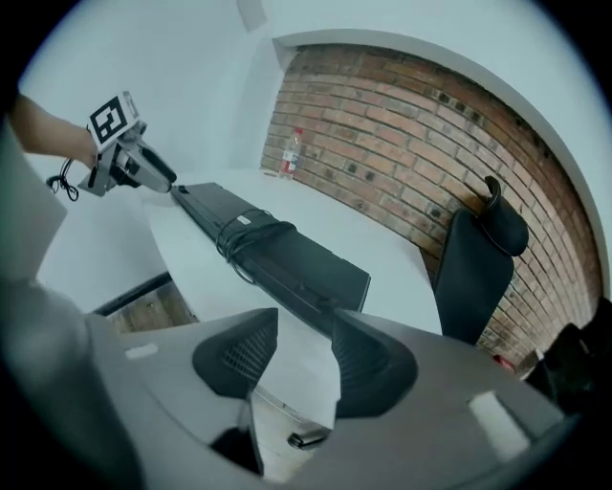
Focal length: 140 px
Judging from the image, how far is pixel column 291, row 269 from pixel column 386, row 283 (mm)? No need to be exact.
Approx. 197 mm.

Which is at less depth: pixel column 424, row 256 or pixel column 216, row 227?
Pixel column 216, row 227.

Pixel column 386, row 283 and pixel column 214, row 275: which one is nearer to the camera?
Pixel column 214, row 275.

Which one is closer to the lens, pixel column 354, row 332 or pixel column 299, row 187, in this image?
Pixel column 354, row 332.

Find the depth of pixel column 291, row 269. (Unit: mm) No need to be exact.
Approx. 169 mm.

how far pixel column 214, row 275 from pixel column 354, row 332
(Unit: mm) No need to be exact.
Approx. 162 mm.

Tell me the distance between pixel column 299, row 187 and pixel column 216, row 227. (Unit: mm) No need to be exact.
Approx. 475 mm.

